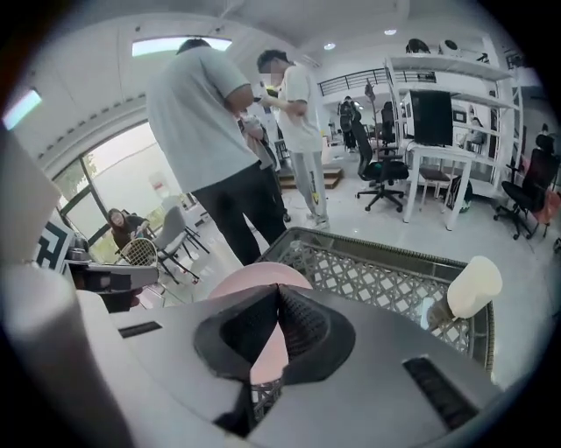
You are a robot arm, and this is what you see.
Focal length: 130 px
The 3D distance between the surface at x=303, y=170 and the surface at x=207, y=267 comes to 1.55 m.
For the surface at x=303, y=170 versus the surface at x=207, y=267, closer to the camera is the surface at x=303, y=170.
The camera sees the surface at x=292, y=147 at a depth of 0.96 m.
